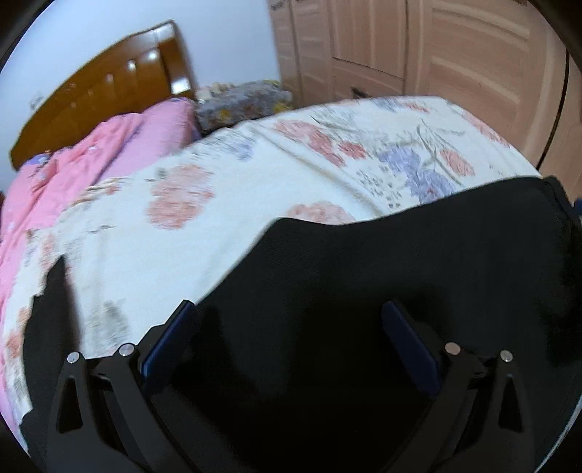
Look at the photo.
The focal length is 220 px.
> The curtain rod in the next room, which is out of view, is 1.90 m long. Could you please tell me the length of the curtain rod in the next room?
1.90 m
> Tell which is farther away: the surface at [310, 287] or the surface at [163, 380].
the surface at [310, 287]
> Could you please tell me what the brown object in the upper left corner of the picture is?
a wooden headboard
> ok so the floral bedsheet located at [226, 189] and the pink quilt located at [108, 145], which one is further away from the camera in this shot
the pink quilt
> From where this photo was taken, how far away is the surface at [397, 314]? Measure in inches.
3.6 inches
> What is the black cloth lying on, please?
the bed
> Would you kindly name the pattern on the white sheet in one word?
floral
